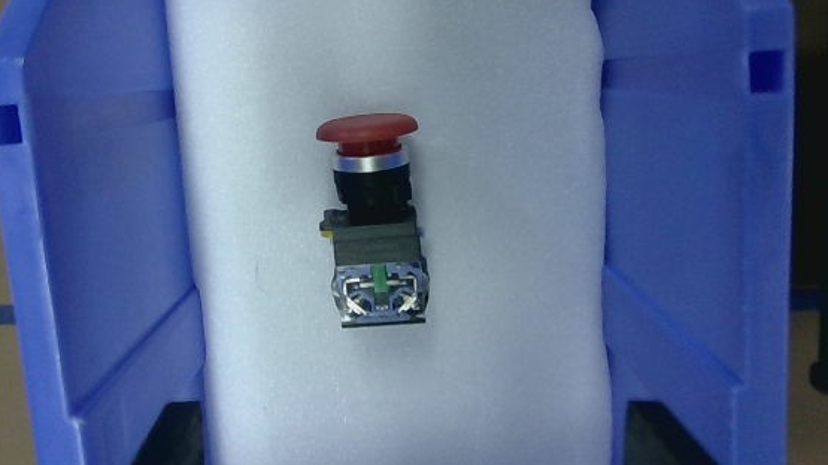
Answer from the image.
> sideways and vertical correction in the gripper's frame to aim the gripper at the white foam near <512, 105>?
44 mm to the right; 69 mm up.
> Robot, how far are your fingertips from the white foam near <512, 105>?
147 mm.
